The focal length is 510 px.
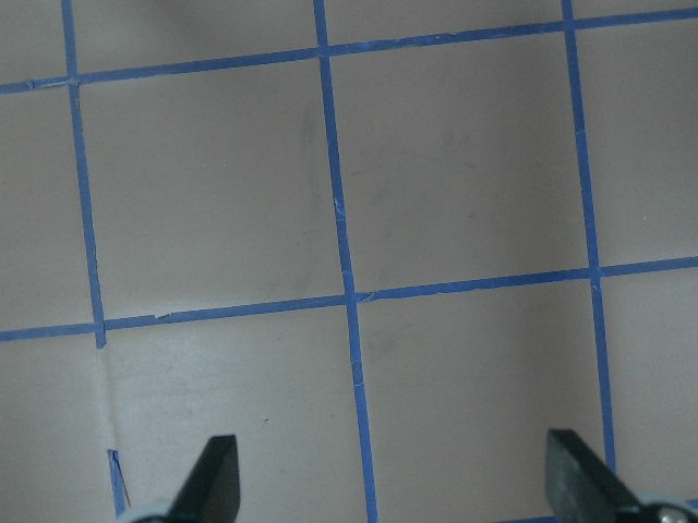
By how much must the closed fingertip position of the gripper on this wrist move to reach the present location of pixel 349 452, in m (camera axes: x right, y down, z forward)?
(-0.013, 0.130, 0.336)

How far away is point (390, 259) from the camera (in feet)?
1.611

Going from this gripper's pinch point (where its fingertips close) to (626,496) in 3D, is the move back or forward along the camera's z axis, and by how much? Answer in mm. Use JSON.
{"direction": "back", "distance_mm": 49}

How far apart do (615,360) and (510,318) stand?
11.0 cm

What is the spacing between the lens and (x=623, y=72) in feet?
1.592

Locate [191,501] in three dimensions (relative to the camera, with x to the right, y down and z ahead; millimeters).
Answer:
(-35, 53, 111)

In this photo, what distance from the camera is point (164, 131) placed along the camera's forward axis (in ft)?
1.602

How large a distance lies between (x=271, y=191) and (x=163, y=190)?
10.4 centimetres

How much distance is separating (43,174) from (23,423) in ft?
0.803

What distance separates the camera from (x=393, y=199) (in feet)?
1.606

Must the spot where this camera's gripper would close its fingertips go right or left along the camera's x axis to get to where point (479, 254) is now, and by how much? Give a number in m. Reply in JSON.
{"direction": "right", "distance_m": 0.112}

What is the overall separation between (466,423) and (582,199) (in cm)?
24.4

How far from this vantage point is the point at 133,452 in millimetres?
497

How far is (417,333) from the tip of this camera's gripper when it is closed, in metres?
0.337

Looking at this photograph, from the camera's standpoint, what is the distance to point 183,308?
1.617 feet

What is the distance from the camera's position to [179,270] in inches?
19.36

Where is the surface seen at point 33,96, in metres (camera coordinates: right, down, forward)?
(-0.307, -0.160, 0.488)

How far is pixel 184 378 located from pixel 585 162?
1.444ft

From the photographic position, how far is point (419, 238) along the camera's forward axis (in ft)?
1.609

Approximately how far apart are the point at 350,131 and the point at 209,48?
0.156 m

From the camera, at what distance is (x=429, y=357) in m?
0.494

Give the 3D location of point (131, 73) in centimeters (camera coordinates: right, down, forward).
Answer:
(-21.1, -18.1, 48.7)
